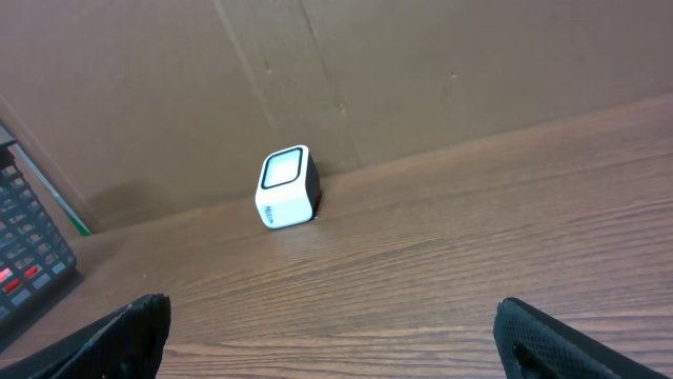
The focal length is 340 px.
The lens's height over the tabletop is 251 mm.
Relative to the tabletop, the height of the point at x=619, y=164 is 0 mm.
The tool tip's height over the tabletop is 183 mm.
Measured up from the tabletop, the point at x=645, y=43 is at 77 mm.
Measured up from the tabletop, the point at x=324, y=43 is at 228 mm.
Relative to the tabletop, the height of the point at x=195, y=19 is 341 mm.
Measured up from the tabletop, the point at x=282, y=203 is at 43 mm.
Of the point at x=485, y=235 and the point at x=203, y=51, the point at x=485, y=235 is lower.
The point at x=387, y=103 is 101 mm above the tabletop.
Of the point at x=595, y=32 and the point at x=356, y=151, the point at x=356, y=151 is lower.
